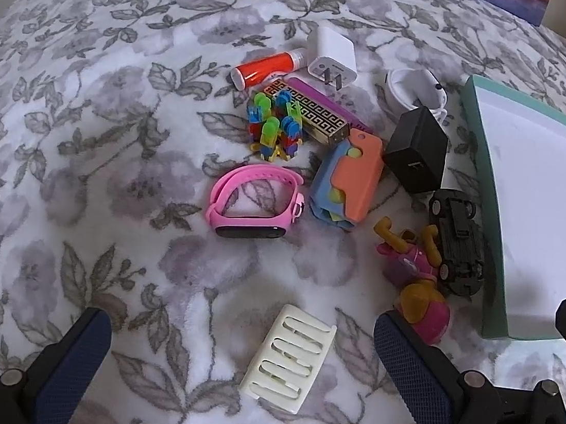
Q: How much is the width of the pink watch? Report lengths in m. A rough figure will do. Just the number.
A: 0.06
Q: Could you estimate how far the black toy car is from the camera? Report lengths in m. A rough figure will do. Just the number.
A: 0.17
